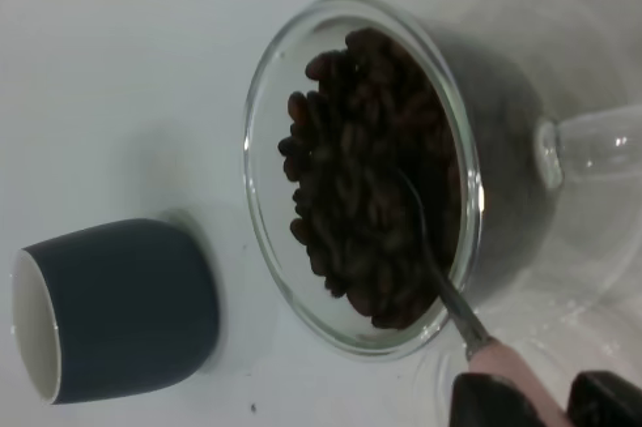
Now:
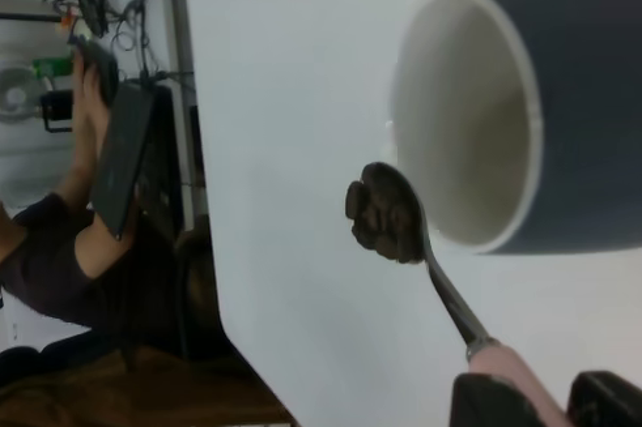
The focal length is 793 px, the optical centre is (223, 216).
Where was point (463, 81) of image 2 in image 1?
[46, 303]
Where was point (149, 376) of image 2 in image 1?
out of view
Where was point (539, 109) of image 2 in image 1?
[55, 318]
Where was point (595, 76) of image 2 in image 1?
[87, 297]
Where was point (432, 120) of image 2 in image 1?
[34, 328]
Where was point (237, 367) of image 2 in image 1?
out of view
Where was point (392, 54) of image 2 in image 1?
hidden
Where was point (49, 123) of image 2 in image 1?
out of view
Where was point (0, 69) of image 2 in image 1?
out of view
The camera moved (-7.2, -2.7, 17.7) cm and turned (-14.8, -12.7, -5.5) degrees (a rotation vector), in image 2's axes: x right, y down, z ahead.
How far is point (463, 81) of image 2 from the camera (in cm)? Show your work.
In image 1: (46, 303)
Lens distortion: small
Without the rotation = (46, 303) rotated by (14.8, 12.7, 5.5) degrees = (227, 88)
Shift in x = 227 − 463 = -236 px
Pixels from centre = 227 − 223 = 4 px
Depth = (focal length × move right − pixels from centre × move ahead) / shift = (793 × (-7.2) − 4 × 17.7) / (-236) = (-5709.6 − 70.8) / (-236) = -5780.4 / (-236) = 24.5 cm
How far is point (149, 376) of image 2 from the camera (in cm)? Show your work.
In image 1: out of view, so can't triangulate
Depth by eye ≈ 213.3 cm
